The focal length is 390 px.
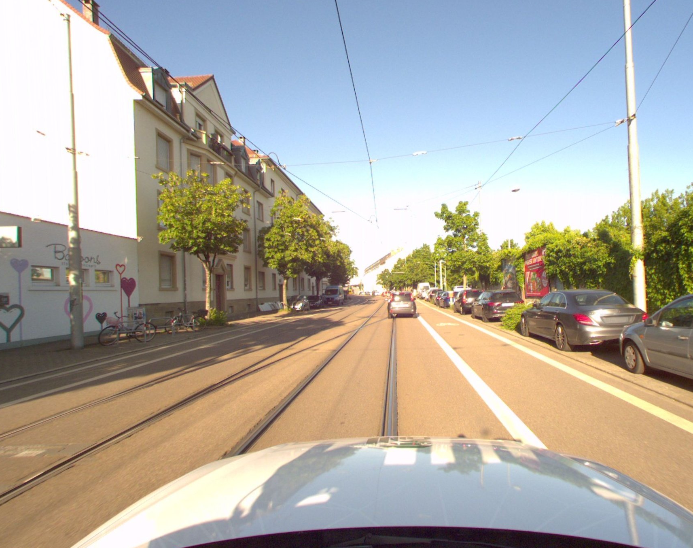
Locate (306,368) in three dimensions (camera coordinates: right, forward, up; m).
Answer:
(-0.78, 8.13, -1.93)

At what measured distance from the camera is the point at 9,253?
45.1 ft

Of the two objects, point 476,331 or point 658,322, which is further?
point 476,331

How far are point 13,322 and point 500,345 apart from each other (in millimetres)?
14998

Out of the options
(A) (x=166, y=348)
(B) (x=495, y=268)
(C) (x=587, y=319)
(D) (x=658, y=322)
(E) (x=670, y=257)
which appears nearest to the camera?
(D) (x=658, y=322)

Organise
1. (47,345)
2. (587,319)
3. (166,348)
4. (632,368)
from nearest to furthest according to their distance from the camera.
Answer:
(632,368), (587,319), (166,348), (47,345)

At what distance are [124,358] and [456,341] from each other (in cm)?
926

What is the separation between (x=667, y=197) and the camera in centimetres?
3255

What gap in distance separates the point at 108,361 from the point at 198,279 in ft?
45.9

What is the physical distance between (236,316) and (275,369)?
21.3 meters

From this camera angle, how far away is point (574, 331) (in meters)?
8.07

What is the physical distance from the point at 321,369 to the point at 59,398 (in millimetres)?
4270

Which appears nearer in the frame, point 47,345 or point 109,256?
point 47,345

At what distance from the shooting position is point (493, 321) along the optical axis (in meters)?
17.4

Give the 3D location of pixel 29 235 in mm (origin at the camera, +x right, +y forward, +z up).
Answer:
(-10393, 14502, 1237)

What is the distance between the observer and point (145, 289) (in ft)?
66.6

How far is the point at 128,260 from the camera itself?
63.2ft

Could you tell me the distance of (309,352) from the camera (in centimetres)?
1049

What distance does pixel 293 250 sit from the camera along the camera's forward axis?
32.9m

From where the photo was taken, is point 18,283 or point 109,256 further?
point 109,256

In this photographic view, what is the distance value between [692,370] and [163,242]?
19240 millimetres

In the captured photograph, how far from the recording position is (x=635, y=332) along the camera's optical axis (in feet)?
20.4

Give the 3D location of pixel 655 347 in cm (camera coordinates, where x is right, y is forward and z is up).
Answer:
(493, 565, -114)
